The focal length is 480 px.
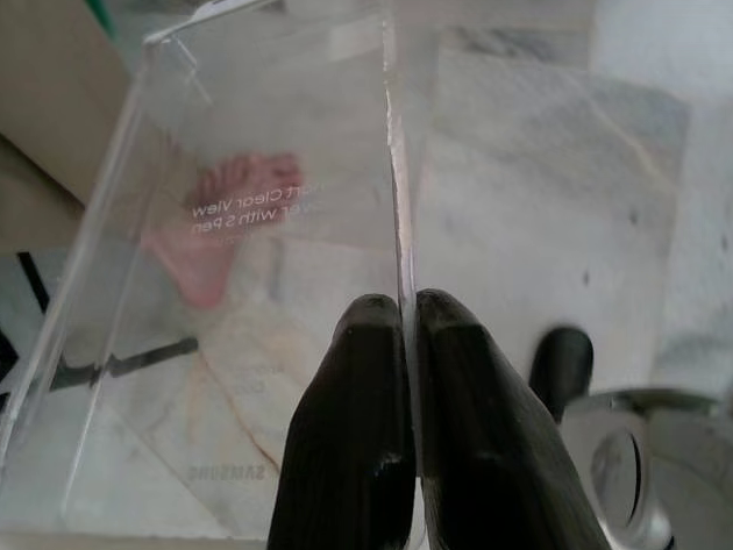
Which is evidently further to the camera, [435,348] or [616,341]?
[616,341]

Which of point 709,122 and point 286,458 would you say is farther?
point 709,122

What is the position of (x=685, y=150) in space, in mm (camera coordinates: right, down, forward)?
(406, -158, 600)

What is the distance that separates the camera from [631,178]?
2.000 ft

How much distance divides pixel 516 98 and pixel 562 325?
310mm

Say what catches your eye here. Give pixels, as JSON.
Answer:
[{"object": "clear plastic package", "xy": [271, 228]}]

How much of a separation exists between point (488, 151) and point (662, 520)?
0.486m

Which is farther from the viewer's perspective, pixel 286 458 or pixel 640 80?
pixel 640 80

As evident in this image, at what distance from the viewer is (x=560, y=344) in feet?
1.983

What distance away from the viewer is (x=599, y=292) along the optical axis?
0.610 metres

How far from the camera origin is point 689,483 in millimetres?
250

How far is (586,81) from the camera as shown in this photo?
2.049 feet

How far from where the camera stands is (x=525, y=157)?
2.085ft

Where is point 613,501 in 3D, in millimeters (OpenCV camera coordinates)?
(160, 147, 306)

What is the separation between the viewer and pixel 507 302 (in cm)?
63.1

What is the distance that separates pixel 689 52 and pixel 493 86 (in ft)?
0.799

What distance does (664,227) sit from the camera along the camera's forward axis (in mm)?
600

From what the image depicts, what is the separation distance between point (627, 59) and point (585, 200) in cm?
19.2
